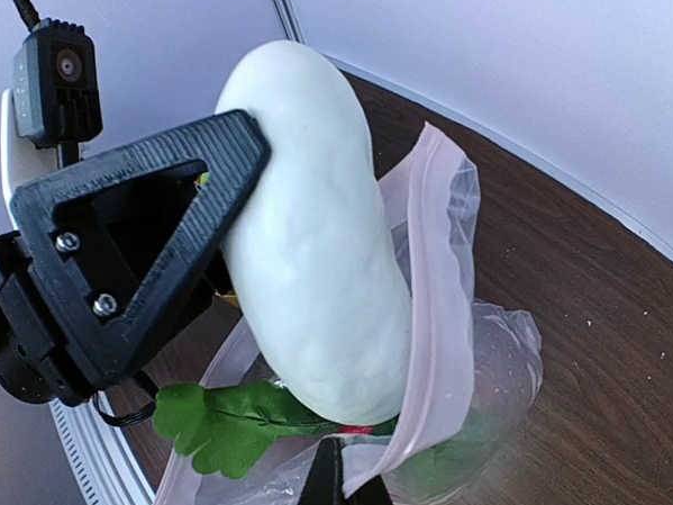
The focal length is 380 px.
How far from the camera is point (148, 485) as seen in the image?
0.396m

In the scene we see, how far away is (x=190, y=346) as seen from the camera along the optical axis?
48.8 cm

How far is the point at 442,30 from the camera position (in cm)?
49.7

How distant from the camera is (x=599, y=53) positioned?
325 millimetres

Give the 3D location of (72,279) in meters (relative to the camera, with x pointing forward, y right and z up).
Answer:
(0.088, -0.073, -0.008)

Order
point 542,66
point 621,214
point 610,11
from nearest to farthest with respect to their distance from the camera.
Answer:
point 610,11
point 542,66
point 621,214

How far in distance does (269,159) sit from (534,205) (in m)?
0.488

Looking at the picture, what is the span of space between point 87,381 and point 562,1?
0.516 m

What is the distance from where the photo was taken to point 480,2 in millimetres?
406

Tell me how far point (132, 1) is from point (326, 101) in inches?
28.40

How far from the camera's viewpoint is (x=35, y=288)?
8.9 cm

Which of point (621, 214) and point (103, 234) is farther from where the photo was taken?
point (621, 214)

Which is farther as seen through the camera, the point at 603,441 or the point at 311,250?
the point at 603,441

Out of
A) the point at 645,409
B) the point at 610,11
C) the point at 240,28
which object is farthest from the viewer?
the point at 240,28

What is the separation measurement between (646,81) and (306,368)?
464 millimetres

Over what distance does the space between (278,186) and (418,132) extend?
55.5cm

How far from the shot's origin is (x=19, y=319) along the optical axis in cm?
8.7

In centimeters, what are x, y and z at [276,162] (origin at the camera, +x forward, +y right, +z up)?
(8.7, -1.4, 2.1)

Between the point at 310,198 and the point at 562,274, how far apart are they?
44.2 centimetres

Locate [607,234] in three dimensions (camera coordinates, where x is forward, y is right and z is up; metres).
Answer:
(0.428, 0.368, 0.024)

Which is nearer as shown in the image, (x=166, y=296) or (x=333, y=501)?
(x=333, y=501)

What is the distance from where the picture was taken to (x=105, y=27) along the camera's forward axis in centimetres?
52.5

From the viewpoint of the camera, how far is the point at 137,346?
9.3 centimetres
